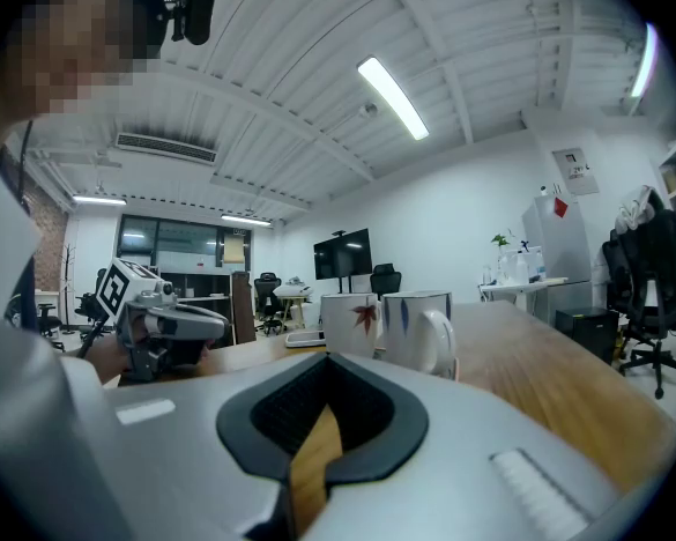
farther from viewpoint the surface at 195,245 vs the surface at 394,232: The surface at 195,245.
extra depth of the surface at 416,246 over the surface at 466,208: 0.5m.
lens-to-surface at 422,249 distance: 2.5m.
